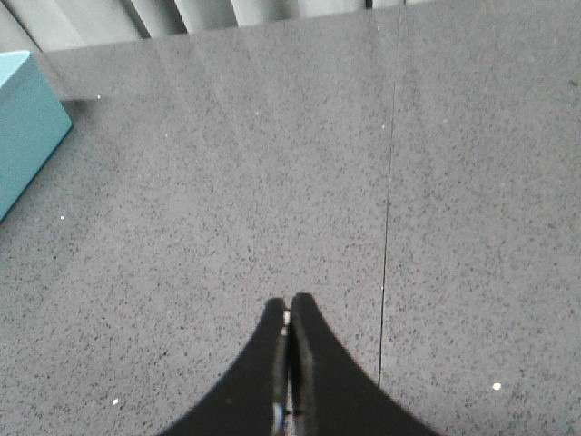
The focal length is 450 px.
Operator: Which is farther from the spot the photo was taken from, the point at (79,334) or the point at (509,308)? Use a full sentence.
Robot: Of the point at (79,334) and the point at (509,308), the more remote from the camera is the point at (79,334).
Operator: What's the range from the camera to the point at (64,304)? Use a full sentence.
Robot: Measured from the camera, the point at (64,304) is 41.0 centimetres away.
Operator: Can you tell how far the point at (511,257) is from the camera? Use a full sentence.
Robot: The point at (511,257) has a depth from the camera of 33.6 centimetres.
